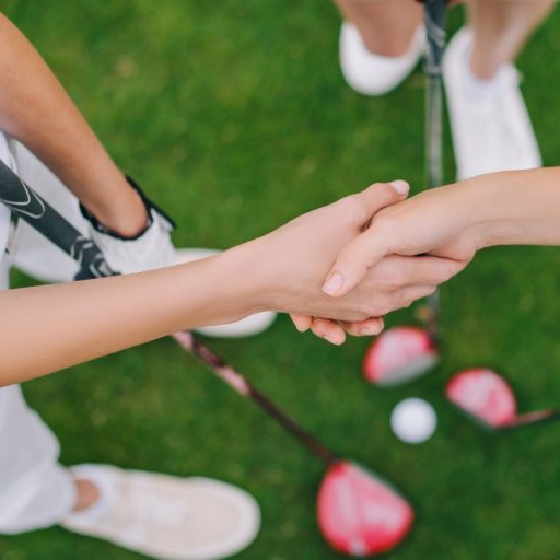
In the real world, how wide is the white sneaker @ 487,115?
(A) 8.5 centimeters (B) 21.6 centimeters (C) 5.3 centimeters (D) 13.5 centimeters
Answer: (A)
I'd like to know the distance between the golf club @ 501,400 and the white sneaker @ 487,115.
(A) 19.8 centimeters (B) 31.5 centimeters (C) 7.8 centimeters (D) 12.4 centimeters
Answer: (B)
